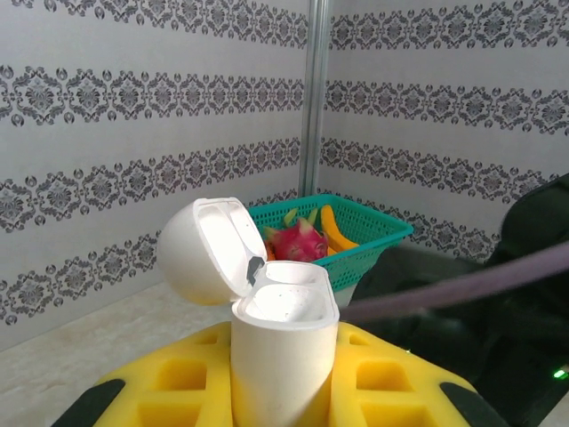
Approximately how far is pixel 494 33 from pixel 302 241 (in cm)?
49.0

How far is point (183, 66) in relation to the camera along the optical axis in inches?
23.01

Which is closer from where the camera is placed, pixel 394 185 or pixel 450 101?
pixel 450 101

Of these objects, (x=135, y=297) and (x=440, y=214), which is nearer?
(x=135, y=297)

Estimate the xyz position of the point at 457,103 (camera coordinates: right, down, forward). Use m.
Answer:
(0.340, -0.214, 0.660)

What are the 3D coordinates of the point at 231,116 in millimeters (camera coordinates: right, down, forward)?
(-93, -197, 694)

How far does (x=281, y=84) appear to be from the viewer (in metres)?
0.78

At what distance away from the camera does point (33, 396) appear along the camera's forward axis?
0.42 metres

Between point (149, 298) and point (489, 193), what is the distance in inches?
25.94

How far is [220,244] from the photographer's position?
7.2cm

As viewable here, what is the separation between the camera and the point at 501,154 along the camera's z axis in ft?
2.08

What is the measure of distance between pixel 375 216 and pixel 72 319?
1.967 ft

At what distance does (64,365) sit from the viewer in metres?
0.47

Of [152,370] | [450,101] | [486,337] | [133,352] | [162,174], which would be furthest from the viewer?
[450,101]

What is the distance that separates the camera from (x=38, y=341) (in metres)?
0.50

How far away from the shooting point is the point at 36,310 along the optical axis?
505 mm

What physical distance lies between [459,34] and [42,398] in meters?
0.85
